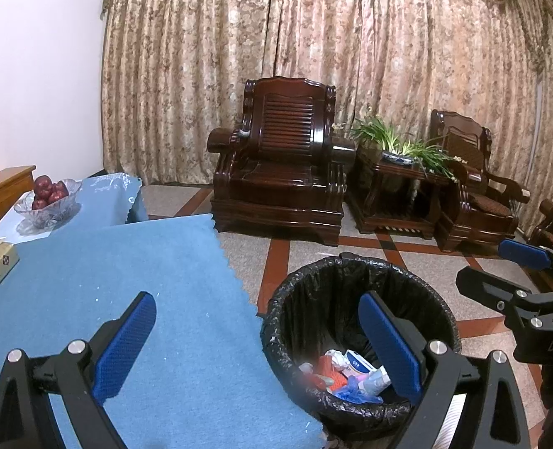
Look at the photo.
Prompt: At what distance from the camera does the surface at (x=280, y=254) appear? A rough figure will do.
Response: The distance from the camera to the surface at (x=280, y=254) is 141 centimeters.

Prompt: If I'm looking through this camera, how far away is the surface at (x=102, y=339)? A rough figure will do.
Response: The distance between the lens and the surface at (x=102, y=339) is 6 centimeters.

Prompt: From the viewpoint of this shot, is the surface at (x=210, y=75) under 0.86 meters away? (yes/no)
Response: No.

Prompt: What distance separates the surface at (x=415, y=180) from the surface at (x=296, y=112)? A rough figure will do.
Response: The direct distance between the surface at (x=415, y=180) and the surface at (x=296, y=112) works out to 123 centimeters.

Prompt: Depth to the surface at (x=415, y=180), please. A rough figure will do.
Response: Measured from the camera, the surface at (x=415, y=180) is 206 centimeters away.

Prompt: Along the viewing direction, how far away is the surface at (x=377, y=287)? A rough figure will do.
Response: In this image, the depth of the surface at (x=377, y=287) is roughly 49 centimeters.

